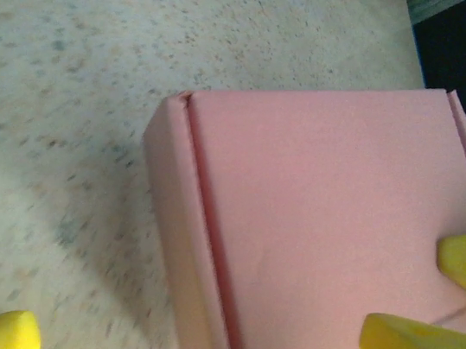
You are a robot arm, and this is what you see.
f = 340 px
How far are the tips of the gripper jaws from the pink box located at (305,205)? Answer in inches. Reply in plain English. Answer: 2.3 inches.
